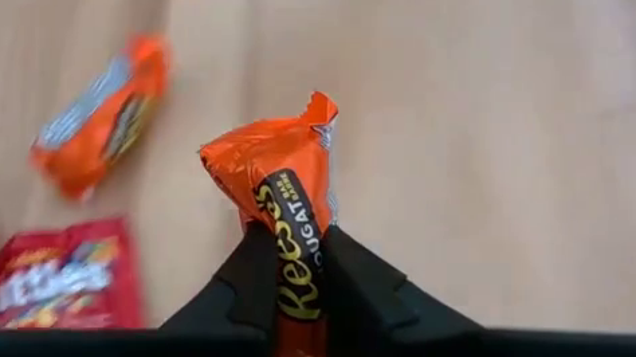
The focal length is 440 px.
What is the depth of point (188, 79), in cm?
20.9
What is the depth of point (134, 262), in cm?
17.2
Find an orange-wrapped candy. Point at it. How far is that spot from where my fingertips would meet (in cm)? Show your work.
Where the fingertips would meet: pixel (299, 237), depth: about 10.9 cm
Orange-wrapped candy: pixel (85, 140), depth: about 17.1 cm
Forward = object depth - fingertip depth = 17.1 - 10.9 = 6.2 cm
Right of the fingertips: about -7.8 cm
Down from the fingertips: about -2.8 cm
Straight-line distance = sqrt(forward^2 + right^2 + down^2) = sqrt(6.2^2 + (-7.8)^2 + (-2.8)^2) = 10.3 cm
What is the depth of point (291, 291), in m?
0.09
